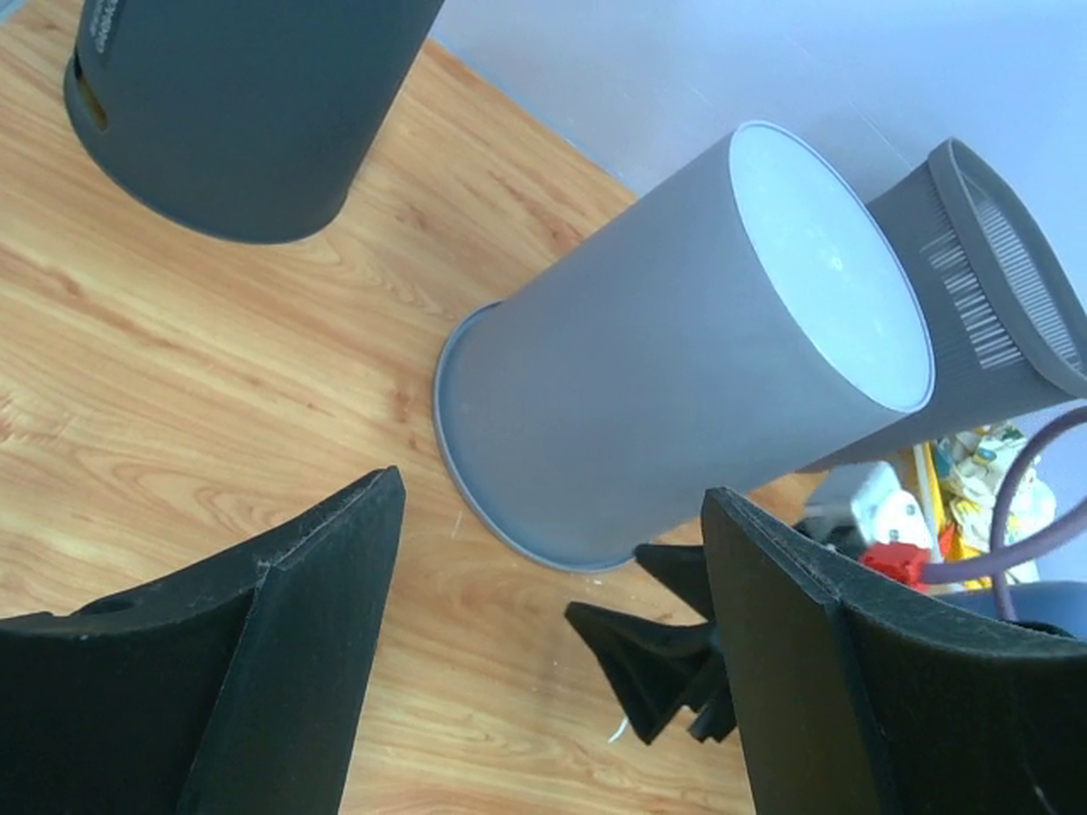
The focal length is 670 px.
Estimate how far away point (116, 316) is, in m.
0.387
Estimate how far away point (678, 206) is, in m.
0.352
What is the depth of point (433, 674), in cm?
42.0
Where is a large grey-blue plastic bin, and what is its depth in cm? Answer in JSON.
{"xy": [734, 331], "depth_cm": 33.3}
